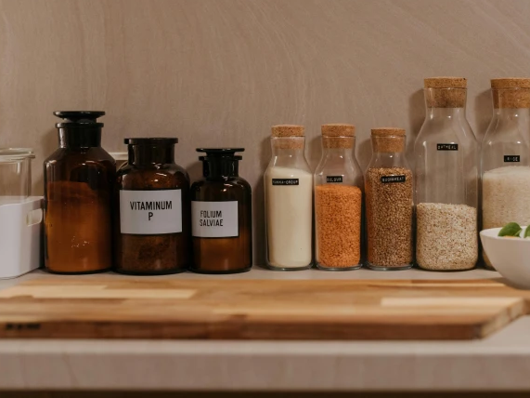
The distance between the lens and the jar of sesame seeds located at (446, 179) is 1.62 metres.
Looking through the camera, the spot at pixel (200, 46) is about 1.68 metres away.
The segment joining the bottle of brown grains located at (338, 200) and the brown glass bottle with black cap located at (77, 197) has a length of 0.37 metres.
Along the camera's viewing axis, the bottle of brown grains located at (338, 200) is 1.59 metres out.
